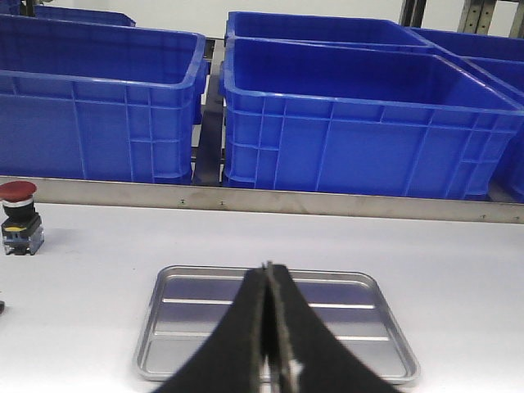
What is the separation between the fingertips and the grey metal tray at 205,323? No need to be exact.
About 11 in straight-line.
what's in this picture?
A shallow grey tray sits on a white table with large blue plastic bins behind it, a small dark object with a reddish-brown top at the left, and a blurry dark gripper in the foreground.
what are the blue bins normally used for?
They're normally used for storing or carrying items.
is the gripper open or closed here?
Looks closed
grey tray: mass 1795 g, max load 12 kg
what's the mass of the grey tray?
The grey tray's mass is 1795 g.
